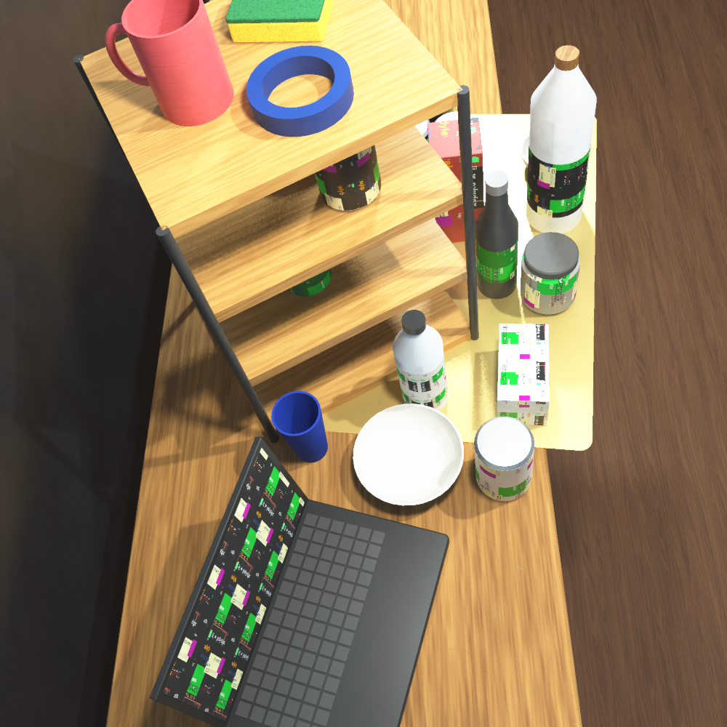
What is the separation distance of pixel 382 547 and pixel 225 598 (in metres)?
0.227

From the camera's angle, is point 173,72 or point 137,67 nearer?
point 173,72

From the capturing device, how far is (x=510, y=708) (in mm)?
967

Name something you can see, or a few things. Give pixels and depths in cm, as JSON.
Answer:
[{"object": "mug", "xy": [175, 58], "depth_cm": 79.2}, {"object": "bottle", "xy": [420, 362], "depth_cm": 105.4}]

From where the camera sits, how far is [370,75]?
2.839 feet

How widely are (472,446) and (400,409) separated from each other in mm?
112

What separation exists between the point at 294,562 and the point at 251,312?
333mm

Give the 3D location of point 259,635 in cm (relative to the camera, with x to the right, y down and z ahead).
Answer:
(-13.0, 34.2, 103.9)

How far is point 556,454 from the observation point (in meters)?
1.905

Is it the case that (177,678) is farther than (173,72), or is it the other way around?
(177,678)

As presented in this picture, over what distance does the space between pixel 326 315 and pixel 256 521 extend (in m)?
0.281

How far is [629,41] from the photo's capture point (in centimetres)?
256.6

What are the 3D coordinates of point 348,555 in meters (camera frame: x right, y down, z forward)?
(-0.019, 0.249, 1.075)

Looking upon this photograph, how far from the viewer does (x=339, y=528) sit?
3.594 feet

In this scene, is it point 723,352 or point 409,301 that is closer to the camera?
point 409,301

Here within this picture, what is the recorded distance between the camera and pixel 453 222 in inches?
50.59

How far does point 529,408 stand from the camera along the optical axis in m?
1.103

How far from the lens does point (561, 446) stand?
44.20 inches
